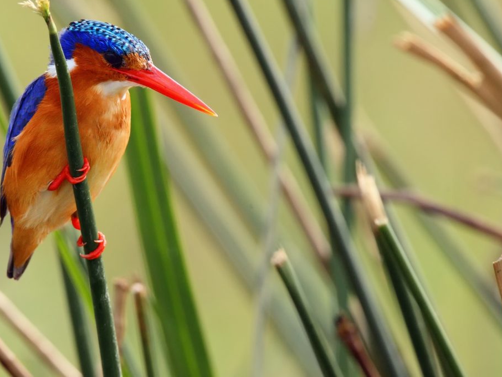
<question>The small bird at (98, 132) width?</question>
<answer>4 cm</answer>
